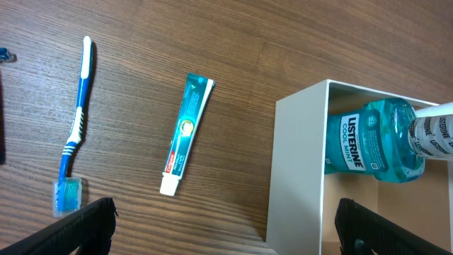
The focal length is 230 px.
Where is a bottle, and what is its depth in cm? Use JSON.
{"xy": [381, 141], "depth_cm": 19.8}
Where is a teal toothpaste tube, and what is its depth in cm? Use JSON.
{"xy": [199, 84], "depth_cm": 27.7}
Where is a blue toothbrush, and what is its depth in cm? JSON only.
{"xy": [66, 200], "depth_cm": 22.1}
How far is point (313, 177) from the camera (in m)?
0.214
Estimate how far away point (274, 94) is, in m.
0.314
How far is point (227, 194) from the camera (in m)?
0.280
